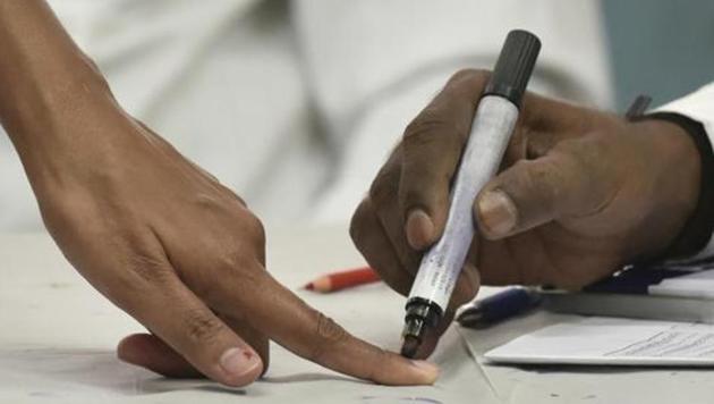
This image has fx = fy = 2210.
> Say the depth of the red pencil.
113.7 centimetres, roughly.
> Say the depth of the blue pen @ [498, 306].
104.0 centimetres, roughly.
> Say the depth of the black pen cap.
99.3 centimetres, roughly.
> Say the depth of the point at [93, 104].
90.4 centimetres, roughly.
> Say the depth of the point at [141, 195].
89.5 centimetres, roughly.
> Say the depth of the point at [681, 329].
97.0 centimetres, roughly.
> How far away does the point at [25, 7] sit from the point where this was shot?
Estimated at 90.6 centimetres.
